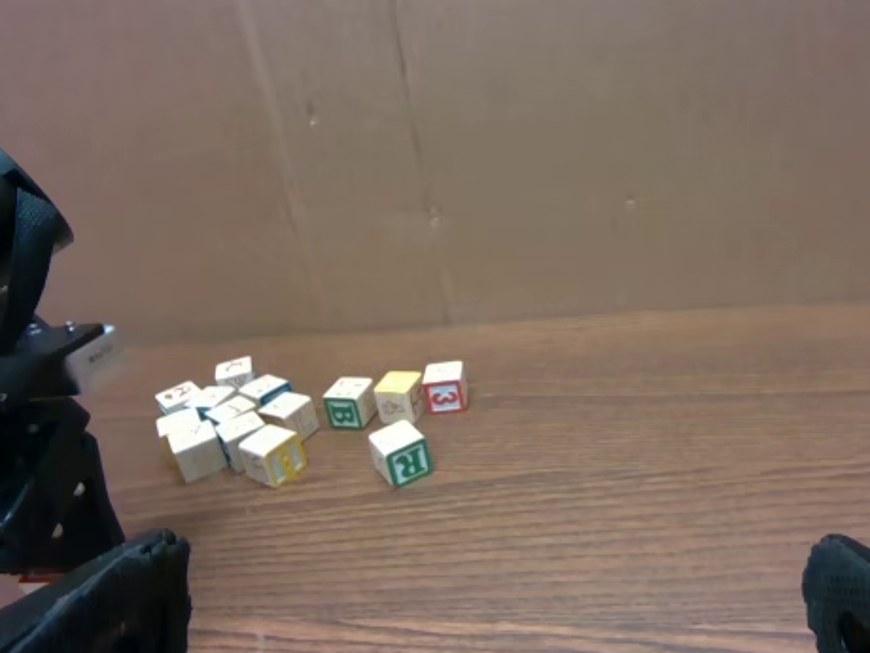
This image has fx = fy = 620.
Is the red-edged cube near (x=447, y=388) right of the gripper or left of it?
left
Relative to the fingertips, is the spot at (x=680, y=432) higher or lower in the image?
higher
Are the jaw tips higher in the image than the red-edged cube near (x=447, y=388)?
no
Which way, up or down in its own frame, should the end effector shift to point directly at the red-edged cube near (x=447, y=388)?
down
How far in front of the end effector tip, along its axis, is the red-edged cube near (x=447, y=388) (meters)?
0.352
